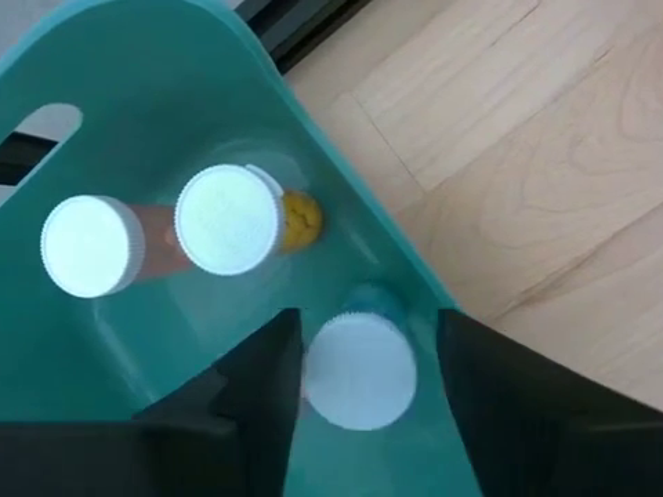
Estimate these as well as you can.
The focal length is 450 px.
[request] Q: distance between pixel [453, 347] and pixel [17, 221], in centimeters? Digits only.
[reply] 13.0
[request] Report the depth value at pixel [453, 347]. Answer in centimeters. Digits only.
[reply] 9.4
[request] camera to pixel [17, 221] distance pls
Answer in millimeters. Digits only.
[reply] 133
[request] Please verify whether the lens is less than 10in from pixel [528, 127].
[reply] Yes.
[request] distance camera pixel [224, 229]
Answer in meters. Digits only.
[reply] 0.103
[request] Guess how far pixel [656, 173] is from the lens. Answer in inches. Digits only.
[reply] 5.6
